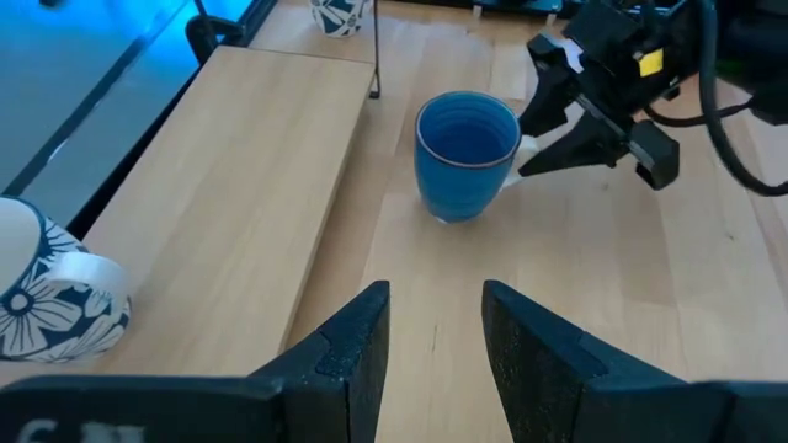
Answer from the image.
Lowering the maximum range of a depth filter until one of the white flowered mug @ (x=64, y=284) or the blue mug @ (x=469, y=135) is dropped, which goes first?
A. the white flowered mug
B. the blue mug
B. the blue mug
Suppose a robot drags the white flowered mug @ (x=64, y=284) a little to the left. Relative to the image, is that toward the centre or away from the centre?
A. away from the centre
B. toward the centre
A. away from the centre
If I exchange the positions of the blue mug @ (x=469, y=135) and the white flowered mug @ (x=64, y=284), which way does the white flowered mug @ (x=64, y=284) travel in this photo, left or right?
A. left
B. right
B. right
